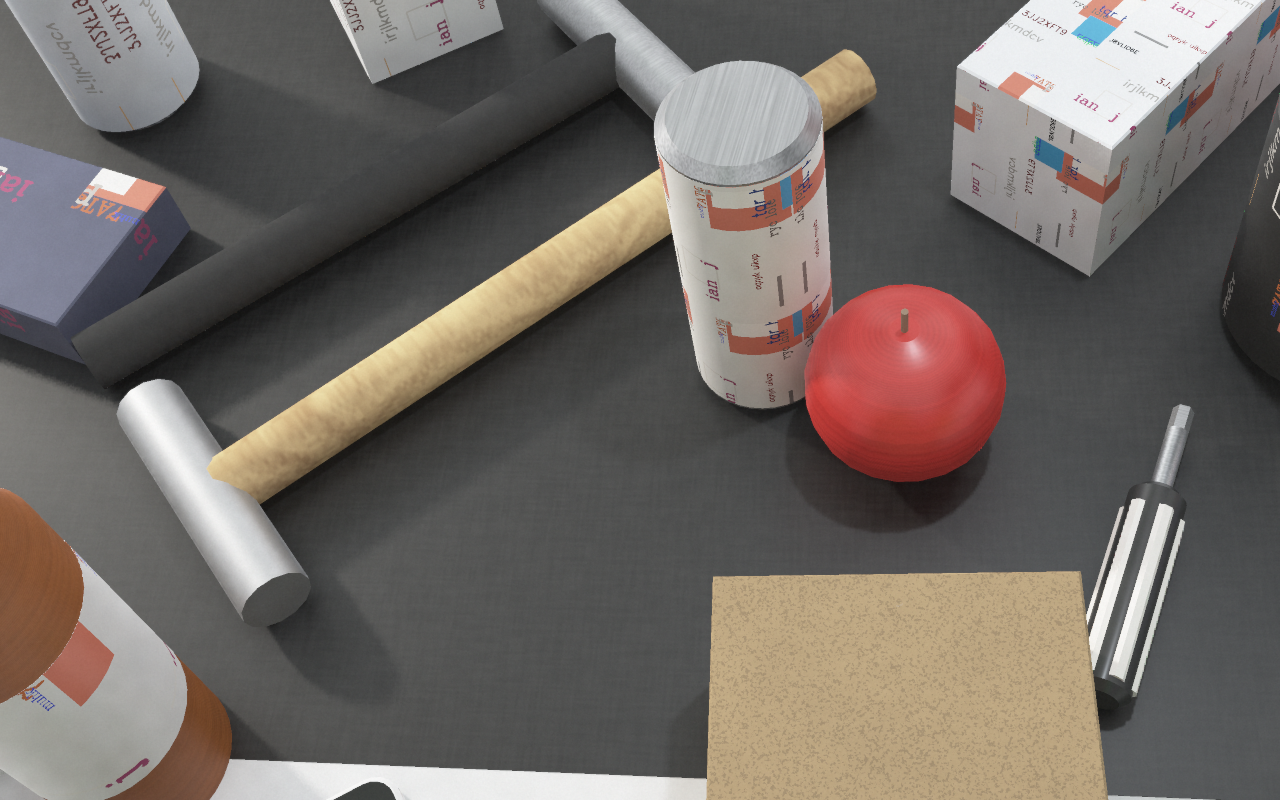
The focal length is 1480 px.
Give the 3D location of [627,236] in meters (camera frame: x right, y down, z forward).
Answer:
(-0.005, -0.065, 0.591)

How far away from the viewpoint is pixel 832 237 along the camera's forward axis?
0.60m

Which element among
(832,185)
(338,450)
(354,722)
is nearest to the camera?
(354,722)

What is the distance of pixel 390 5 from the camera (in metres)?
0.66

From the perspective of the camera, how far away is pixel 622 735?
49.8 cm

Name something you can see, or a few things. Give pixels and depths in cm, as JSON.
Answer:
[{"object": "hammer", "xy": [389, 383], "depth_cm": 56.4}]

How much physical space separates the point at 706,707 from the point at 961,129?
0.790ft

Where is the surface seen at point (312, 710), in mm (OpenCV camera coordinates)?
(-114, 108, 519)

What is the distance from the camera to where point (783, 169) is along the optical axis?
45.2 cm

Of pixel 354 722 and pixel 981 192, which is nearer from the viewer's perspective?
pixel 354 722

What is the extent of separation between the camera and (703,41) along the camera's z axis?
67.4cm

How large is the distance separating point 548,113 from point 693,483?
0.622ft

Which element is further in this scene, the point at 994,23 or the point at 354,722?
the point at 994,23

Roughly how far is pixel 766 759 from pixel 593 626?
0.387 ft

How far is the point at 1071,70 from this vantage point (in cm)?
53.6

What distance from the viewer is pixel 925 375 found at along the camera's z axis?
48.7 centimetres

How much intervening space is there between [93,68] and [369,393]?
0.22m

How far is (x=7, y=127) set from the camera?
0.71m
